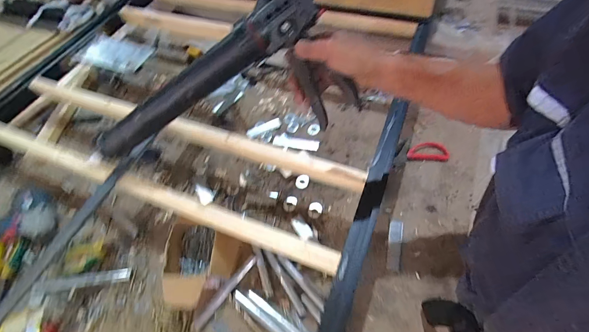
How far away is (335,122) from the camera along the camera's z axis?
79.2cm

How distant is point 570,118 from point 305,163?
0.372m

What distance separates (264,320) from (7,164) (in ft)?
2.633

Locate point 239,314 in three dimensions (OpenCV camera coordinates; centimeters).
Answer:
(-10.4, 28.0, 53.1)

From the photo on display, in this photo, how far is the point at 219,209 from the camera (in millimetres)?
505

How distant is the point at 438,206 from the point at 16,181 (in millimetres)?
1054

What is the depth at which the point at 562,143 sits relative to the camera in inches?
10.71

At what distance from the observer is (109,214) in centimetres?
66.9

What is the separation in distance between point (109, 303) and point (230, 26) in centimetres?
76.2

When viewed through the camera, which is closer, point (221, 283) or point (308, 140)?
point (221, 283)

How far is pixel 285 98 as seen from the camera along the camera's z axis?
33.10 inches

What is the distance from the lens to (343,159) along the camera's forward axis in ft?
2.341

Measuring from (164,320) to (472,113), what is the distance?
2.050 ft

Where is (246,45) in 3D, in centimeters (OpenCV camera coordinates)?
(-6.8, -16.8, 40.5)

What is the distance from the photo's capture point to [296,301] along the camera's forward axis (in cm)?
52.7

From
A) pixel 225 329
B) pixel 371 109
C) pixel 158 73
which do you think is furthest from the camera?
pixel 158 73

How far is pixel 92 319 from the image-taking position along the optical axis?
53.5 cm

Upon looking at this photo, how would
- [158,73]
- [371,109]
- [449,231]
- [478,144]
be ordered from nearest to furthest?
[449,231], [478,144], [371,109], [158,73]

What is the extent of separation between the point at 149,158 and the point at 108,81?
38.7 cm

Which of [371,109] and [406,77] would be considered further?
[371,109]

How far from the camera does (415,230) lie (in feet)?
1.973

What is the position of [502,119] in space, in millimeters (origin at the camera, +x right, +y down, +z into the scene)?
(293, -64, 411)

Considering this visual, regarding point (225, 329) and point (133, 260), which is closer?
point (225, 329)
